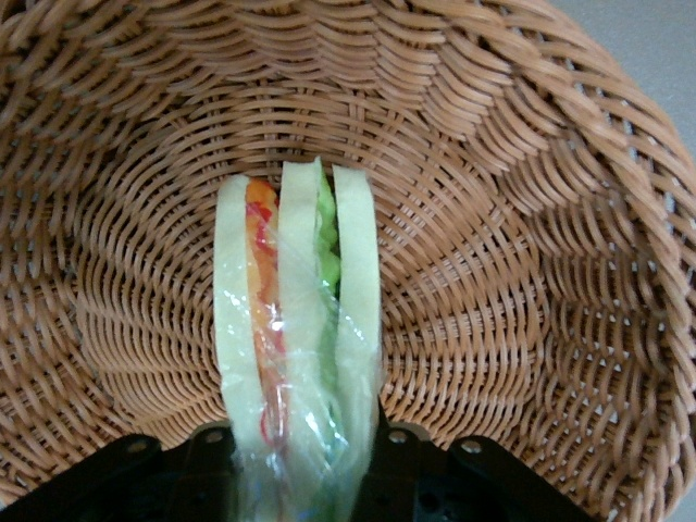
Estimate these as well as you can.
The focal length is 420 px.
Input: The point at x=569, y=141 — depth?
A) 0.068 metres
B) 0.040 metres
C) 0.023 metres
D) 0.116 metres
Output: D)
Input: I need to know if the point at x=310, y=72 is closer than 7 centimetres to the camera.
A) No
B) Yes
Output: A)
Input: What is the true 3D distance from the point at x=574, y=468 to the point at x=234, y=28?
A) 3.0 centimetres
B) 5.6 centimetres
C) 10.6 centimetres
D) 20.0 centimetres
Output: D)
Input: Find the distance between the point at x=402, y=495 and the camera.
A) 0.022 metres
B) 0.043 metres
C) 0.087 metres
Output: C)
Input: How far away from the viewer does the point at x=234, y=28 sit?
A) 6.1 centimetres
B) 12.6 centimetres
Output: B)
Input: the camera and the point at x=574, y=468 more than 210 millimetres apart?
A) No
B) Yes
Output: A)
